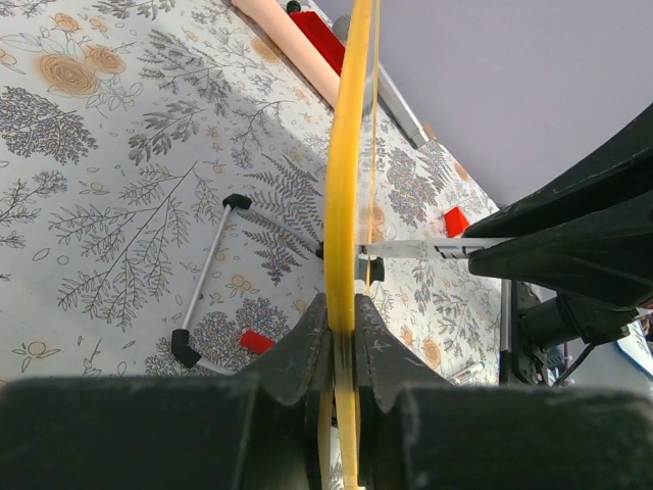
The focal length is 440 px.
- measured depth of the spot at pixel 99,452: 3.1 cm
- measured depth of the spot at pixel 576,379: 66.9 cm
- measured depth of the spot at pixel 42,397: 3.4 cm
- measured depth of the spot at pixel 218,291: 32.9 cm
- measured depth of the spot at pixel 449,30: 70.6 cm
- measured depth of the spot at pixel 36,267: 25.8 cm
